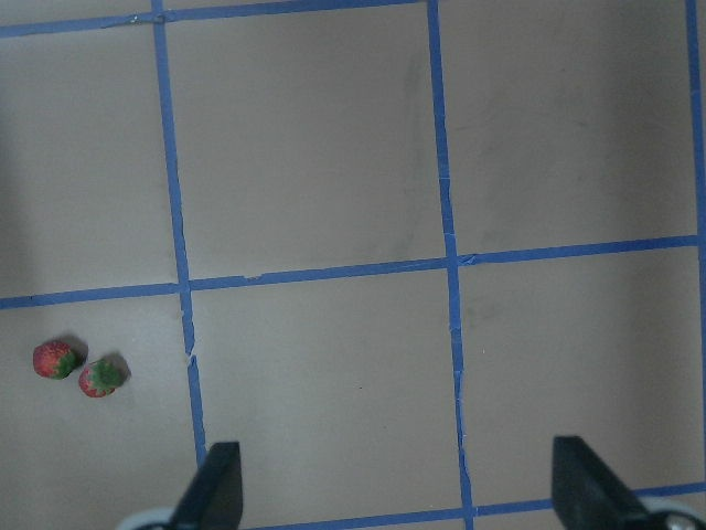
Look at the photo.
Between the point at x=211, y=455 and the point at x=351, y=356, the one that comes first in depth is the point at x=211, y=455.
The point at x=32, y=466 lies at roughly 0.471 m from the camera.
A string stretched from the point at x=351, y=356 to the point at x=405, y=141 would measure 0.201 m.
Judging by eye, the point at x=405, y=141 is 0.460 m from the camera.
Measured from the camera, the point at x=130, y=306 is 0.463 m away.
The distance from the point at x=10, y=508 to the point at x=211, y=455 is 0.473 m.
